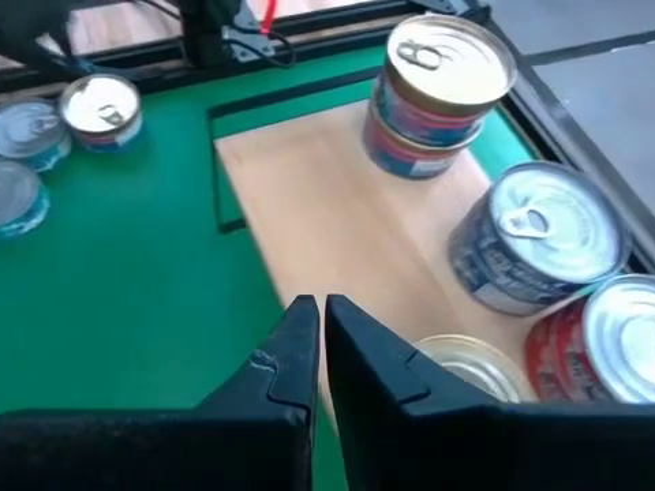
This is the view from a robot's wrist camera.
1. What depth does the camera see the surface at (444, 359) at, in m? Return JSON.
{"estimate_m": 0.269}
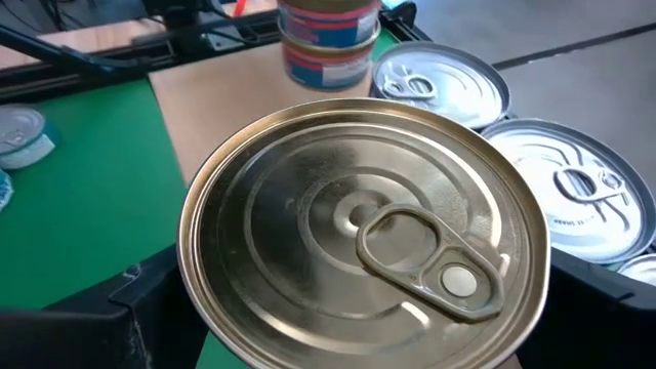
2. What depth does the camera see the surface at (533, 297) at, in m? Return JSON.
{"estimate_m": 0.069}
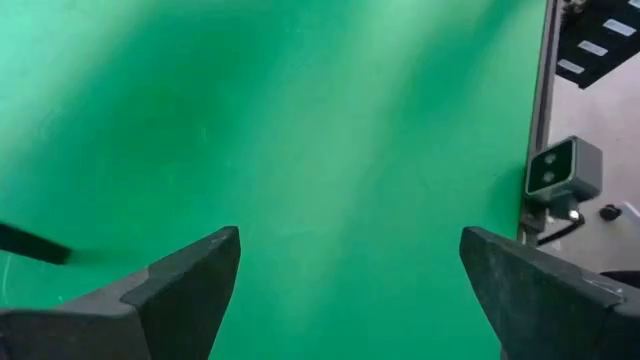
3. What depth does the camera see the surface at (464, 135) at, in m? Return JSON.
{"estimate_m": 0.297}
